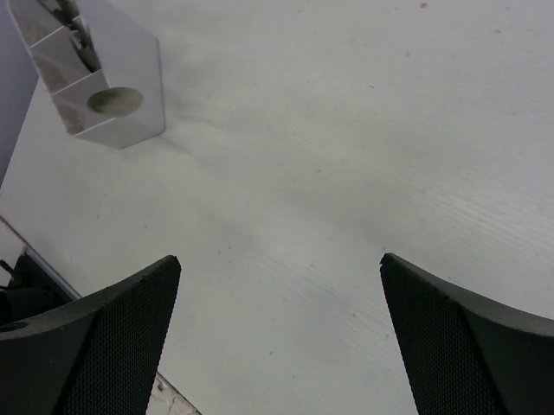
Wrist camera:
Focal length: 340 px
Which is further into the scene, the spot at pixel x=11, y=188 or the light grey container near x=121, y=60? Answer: The spot at pixel x=11, y=188.
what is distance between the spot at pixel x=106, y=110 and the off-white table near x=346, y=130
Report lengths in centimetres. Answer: 22.7 cm.
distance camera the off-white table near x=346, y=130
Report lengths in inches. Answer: 13.3 in.
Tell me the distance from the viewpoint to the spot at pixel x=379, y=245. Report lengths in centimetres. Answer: 31.8 cm.
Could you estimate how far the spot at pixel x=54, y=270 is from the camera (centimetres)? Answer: 52.5 cm.
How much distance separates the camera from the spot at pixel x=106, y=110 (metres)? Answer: 0.309 m.
